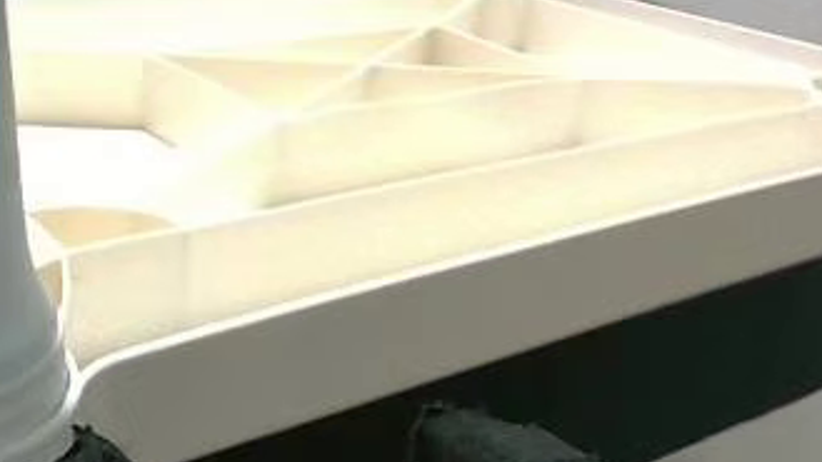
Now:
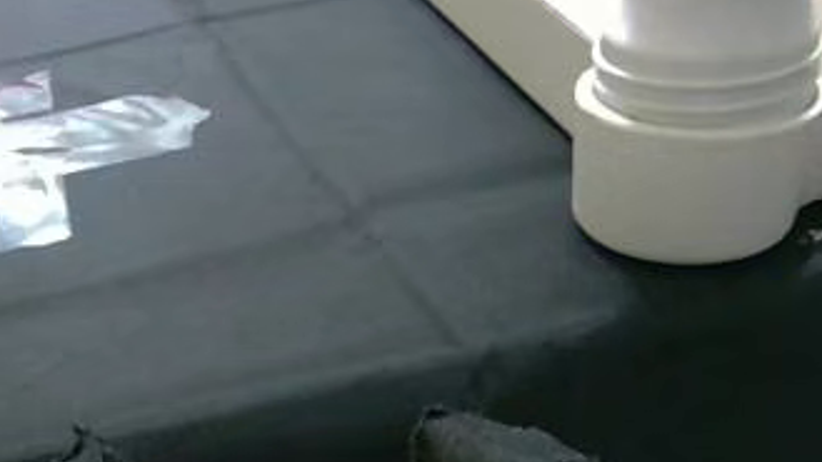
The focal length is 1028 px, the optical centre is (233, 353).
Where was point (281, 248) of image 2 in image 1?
out of view
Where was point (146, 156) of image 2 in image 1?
out of view
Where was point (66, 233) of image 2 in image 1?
out of view
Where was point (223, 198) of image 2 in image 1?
out of view
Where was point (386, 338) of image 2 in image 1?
out of view
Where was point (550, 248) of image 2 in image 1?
out of view
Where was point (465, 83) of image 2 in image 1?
out of view
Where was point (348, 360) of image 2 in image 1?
out of view
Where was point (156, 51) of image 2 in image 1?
out of view
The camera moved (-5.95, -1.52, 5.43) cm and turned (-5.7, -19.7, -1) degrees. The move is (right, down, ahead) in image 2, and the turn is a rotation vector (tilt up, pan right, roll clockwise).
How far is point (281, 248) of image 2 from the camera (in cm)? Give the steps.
Same point in image 1: out of view, so can't triangulate
Estimated depth ≈ 28.5 cm
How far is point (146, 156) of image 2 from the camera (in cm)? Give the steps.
Same point in image 1: out of view, so can't triangulate
Estimated depth ≈ 34.5 cm
